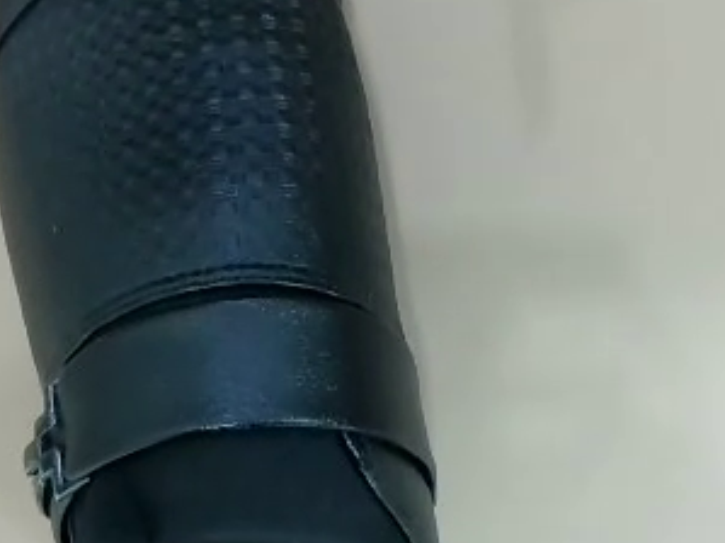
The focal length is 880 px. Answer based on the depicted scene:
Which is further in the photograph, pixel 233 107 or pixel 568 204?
pixel 568 204

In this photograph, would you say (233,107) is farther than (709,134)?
No

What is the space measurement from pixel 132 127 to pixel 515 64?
101 millimetres

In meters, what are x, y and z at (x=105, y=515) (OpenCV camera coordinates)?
(-0.041, 0.038, 0.132)

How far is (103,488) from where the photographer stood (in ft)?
0.439

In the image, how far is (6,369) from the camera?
22.9 centimetres

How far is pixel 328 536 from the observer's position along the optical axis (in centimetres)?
12.8

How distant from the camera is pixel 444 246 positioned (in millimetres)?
222

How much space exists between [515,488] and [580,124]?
10.0 cm

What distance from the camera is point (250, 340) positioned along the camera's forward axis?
0.448ft

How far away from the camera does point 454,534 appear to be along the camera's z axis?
240 mm

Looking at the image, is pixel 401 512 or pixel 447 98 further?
pixel 447 98

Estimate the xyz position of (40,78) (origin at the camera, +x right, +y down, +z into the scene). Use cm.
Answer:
(-6.4, -4.0, 16.5)

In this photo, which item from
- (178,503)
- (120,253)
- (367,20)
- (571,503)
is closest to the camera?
(178,503)

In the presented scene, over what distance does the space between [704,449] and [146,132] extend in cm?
17.6

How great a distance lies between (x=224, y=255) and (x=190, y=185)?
1.5cm

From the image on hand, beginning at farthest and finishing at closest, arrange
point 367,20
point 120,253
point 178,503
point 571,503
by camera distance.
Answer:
point 571,503 > point 367,20 > point 120,253 > point 178,503

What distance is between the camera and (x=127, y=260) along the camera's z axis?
14.8 cm

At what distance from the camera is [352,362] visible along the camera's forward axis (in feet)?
0.469

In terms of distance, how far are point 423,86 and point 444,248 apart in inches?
1.62

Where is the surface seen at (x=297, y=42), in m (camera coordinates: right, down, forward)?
(-0.012, -0.043, 0.162)

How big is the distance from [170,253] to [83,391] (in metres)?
0.028

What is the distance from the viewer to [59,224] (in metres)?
0.160
